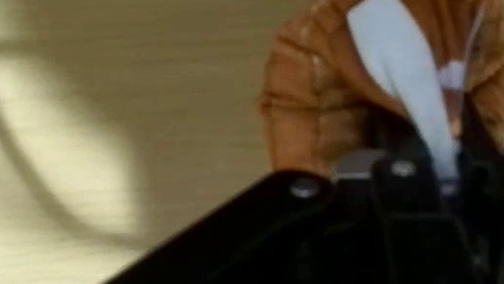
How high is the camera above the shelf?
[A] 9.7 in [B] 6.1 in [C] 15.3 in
A

